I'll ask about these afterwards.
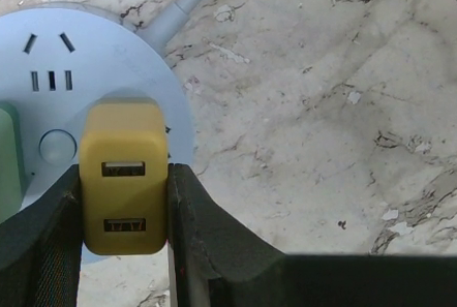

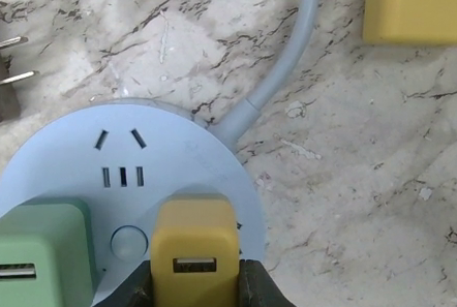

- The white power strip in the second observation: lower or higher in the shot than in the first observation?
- lower
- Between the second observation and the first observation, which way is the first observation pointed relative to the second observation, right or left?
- right
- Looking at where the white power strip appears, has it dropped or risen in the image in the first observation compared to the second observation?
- risen
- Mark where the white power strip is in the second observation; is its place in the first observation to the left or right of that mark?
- left
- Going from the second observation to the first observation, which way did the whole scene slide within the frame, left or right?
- left
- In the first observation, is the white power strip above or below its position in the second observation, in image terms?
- above
